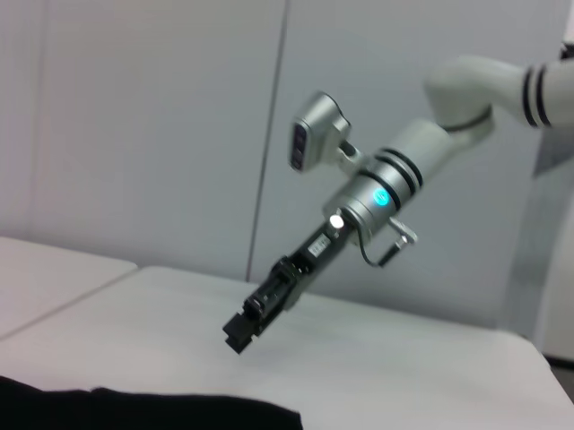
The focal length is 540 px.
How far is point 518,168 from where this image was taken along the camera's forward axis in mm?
768

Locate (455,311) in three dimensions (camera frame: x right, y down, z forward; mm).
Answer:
(257, 138, 811)

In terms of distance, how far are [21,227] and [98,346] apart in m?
0.44

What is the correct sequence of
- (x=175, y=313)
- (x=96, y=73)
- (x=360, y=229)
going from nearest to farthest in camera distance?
(x=360, y=229)
(x=175, y=313)
(x=96, y=73)

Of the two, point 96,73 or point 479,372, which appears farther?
point 96,73

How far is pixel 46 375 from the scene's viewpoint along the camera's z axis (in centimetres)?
49.2

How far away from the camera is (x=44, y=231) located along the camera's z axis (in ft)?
2.98

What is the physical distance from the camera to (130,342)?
0.58 meters

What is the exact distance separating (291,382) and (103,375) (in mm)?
178

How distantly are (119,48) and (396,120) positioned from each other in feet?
1.42

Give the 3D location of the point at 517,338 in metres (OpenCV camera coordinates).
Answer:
(0.325, 0.166, 0.759)

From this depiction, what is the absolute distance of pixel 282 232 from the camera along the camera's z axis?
0.84m

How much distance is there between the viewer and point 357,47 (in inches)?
30.65

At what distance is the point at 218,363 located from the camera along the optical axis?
0.56 meters

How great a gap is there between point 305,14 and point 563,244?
1.31 m

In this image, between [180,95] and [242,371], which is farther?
[180,95]

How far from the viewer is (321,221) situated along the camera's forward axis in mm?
829

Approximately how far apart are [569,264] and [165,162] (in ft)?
4.79

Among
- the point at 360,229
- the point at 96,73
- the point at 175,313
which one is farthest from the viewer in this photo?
the point at 96,73

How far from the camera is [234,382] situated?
20.62 inches

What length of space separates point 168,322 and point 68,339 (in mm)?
117

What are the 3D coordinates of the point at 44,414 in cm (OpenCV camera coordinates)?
(-18.0, 15.0, 41.9)
